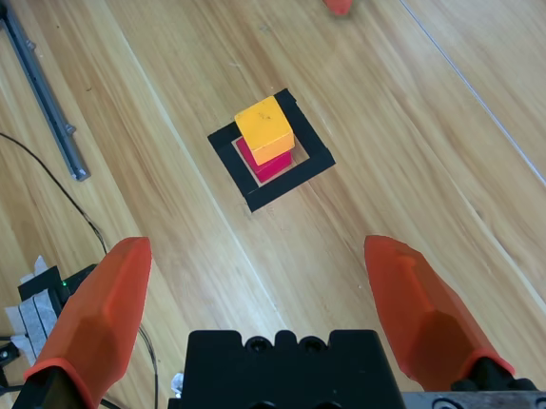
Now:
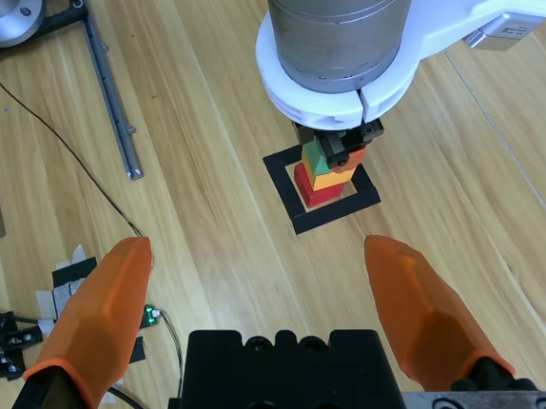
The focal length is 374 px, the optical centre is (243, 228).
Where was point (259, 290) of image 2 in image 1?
[221, 275]
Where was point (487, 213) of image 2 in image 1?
[450, 158]
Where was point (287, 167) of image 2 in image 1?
[234, 142]
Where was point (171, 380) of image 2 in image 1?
[147, 378]
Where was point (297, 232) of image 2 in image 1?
[252, 209]
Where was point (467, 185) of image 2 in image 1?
[426, 131]
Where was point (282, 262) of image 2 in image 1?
[240, 243]
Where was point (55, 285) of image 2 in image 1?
[22, 300]
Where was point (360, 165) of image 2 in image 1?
[308, 126]
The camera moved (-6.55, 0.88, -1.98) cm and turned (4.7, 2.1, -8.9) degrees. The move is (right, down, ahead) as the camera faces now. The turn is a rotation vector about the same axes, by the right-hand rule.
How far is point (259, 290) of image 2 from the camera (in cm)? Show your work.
In image 1: (221, 275)
Lens distortion: small
With the camera's turn undone = (221, 275) rotated by (-4.7, -2.1, 8.9) degrees = (197, 302)
Disparity in x = 197 − 259 = -62 px
Pixels from centre = 197 − 243 = -46 px
Depth = (focal length × move right − pixels from centre × move ahead) / disparity = (374 × (-6.55) − (-46) × (-1.98)) / (-62) = (-2449.7 − 91.08) / (-62) = -2540.78 / (-62) = 41.0 cm
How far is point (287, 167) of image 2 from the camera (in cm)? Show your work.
In image 1: (234, 142)
Lens distortion: small
With the camera's turn undone = (234, 142) rotated by (-4.7, -2.1, 8.9) degrees = (231, 172)
Disparity in x = 231 − 287 = -56 px
Pixels from centre = 231 − 243 = -12 px
Depth = (focal length × move right − pixels from centre × move ahead) / disparity = (374 × (-6.55) − (-12) × (-1.98)) / (-56) = (-2449.7 − 23.76) / (-56) = -2473.46 / (-56) = 44.2 cm
